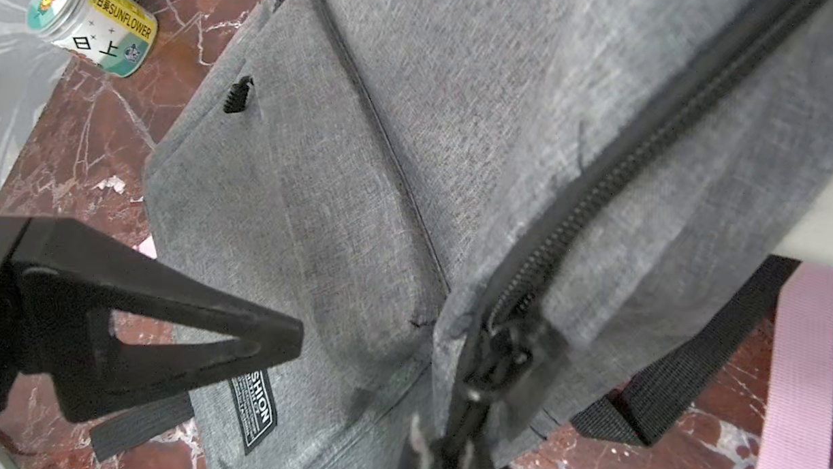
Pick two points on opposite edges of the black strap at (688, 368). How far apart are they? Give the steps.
True span ≈ 10.4 cm
Edges: (602, 439), (777, 296)
Apparent span = √((777 - 602)² + (439 - 296)²) = 226 px
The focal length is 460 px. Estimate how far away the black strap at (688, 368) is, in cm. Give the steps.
Depth = focal length · true span / apparent span = 460 · 10.4 / 226 = 21.2 cm
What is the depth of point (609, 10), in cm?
8.7
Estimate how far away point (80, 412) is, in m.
0.153
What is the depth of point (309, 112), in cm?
23.2
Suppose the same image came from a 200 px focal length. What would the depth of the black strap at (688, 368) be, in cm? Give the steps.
Depth = focal length · true span / apparent span = 200 · 10.4 / 226 = 9.2 cm
